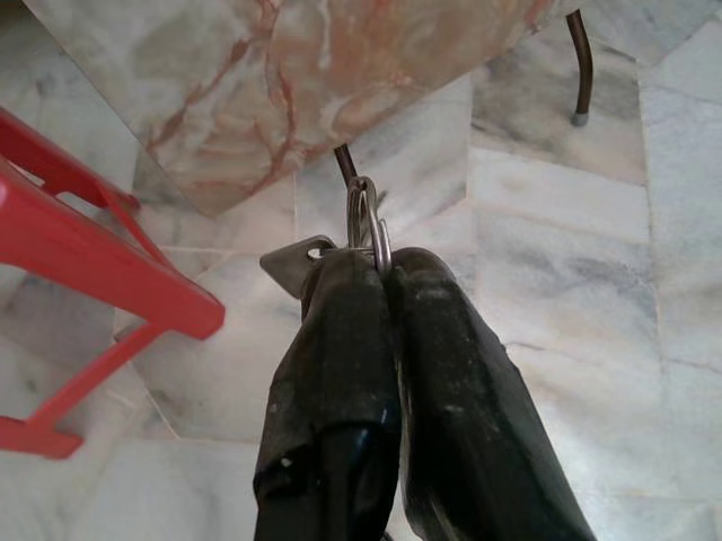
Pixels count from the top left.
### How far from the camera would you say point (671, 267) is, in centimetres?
75.9 centimetres

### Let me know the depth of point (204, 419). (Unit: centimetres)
71.2 centimetres

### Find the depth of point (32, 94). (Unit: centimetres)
95.7 centimetres

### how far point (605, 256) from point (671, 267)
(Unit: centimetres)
11.1 centimetres

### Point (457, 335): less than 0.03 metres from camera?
no

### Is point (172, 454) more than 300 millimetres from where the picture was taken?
yes

